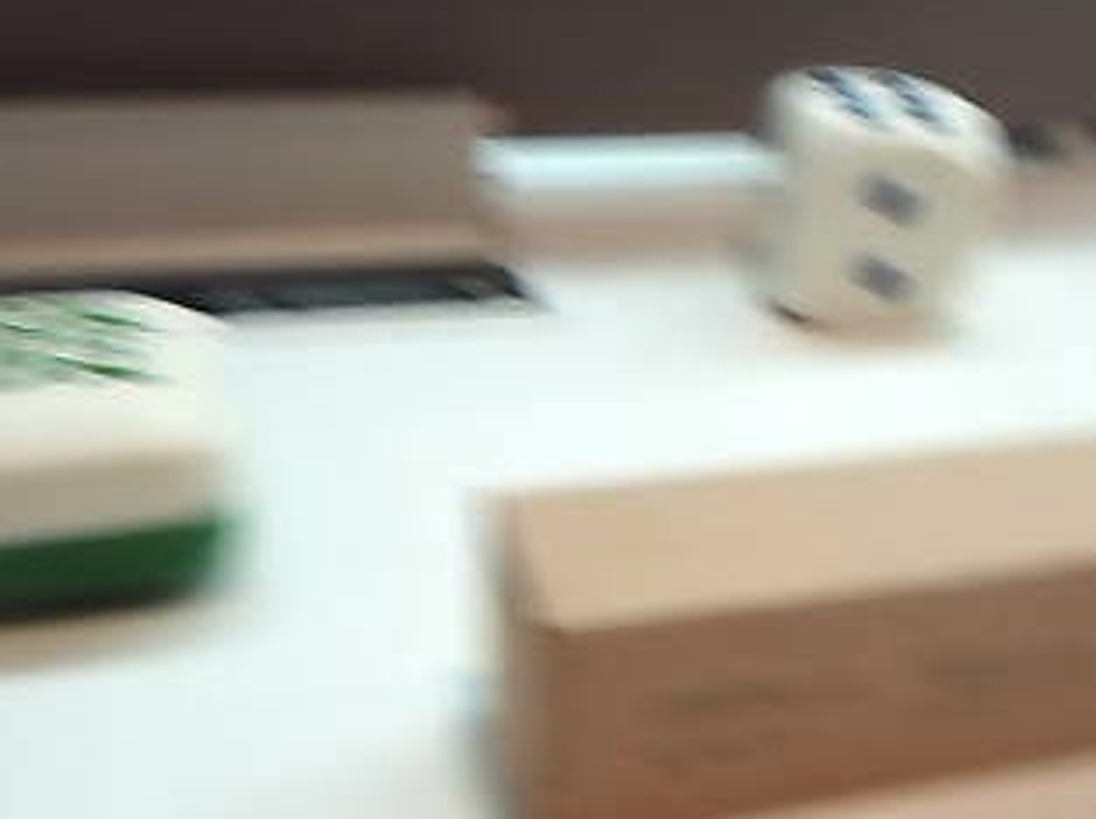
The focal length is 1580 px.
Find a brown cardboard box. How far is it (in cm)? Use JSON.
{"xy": [779, 635], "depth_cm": 36.4}
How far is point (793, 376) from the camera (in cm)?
60.4
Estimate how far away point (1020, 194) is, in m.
0.788
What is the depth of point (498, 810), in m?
0.390
